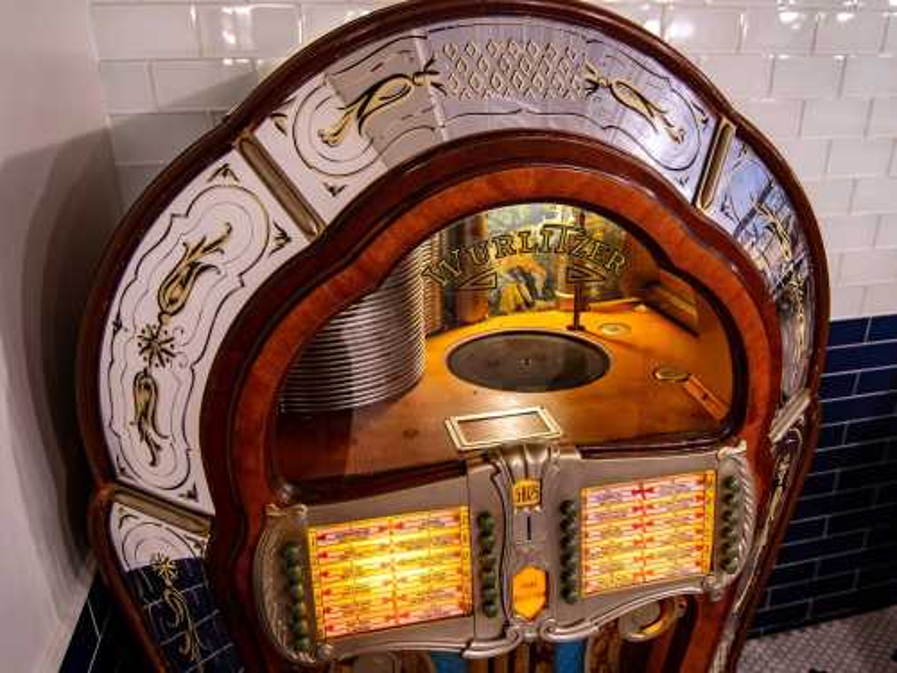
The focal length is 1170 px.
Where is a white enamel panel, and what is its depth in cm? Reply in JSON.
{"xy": [478, 101], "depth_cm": 132.6}
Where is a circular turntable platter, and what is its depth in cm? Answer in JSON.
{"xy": [528, 361], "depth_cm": 155.0}
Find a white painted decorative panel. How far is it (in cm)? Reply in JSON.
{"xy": [185, 322], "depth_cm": 133.1}
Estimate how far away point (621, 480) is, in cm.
147.4
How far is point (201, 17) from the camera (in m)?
1.585
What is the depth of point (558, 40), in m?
1.352
